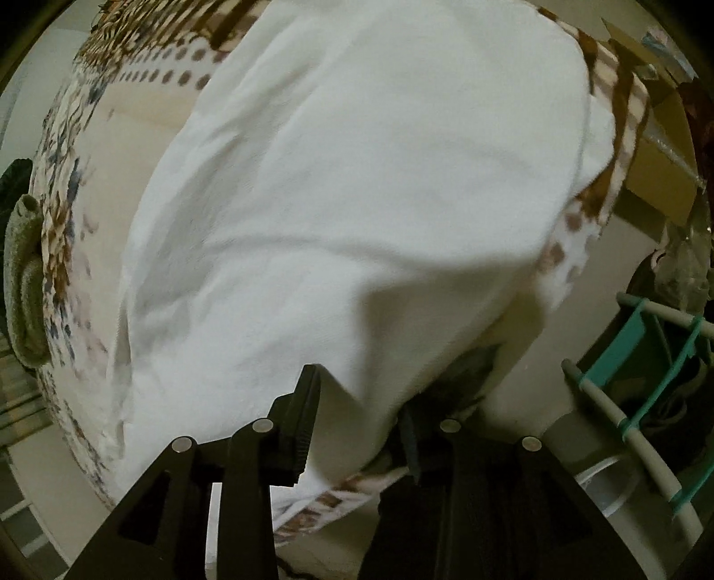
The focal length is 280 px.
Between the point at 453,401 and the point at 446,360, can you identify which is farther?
the point at 453,401

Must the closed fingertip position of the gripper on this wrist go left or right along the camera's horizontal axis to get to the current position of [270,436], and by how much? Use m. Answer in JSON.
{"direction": "left", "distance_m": 0.027}

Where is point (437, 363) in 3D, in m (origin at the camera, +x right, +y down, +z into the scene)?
(0.035, 0.025, 0.108)

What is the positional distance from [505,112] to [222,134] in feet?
0.46

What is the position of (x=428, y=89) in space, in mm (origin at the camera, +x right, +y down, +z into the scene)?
(32, -92, 89)

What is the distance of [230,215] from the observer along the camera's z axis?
132 mm

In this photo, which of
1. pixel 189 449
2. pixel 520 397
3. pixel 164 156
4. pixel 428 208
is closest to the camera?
pixel 189 449

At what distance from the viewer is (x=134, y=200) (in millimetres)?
140

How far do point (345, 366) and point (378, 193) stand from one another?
0.08 m

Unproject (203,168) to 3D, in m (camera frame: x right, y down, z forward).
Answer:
(-0.083, -0.075, 0.123)

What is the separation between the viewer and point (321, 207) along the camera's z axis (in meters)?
0.12

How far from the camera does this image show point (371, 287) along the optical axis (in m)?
0.11

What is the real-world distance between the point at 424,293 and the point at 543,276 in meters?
0.07

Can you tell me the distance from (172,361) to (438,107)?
0.735 feet

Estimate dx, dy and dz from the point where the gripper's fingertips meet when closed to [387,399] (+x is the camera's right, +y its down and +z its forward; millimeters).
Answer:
(14, 6, -13)

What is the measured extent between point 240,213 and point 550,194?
14.5 cm

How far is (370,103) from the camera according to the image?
9.9cm

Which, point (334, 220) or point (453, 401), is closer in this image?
point (334, 220)

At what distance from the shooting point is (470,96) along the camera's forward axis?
85 millimetres

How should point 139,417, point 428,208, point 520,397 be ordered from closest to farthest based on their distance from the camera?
point 428,208, point 139,417, point 520,397

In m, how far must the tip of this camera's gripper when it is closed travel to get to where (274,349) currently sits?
0.04

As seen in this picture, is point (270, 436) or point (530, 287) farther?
point (530, 287)

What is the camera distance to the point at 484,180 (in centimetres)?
9.3

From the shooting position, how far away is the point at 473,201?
96 millimetres

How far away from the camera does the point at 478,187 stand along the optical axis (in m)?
0.09

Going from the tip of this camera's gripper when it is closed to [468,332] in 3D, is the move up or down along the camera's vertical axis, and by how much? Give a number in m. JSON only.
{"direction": "up", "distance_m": 0.025}

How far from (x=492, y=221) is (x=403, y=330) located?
5.7cm
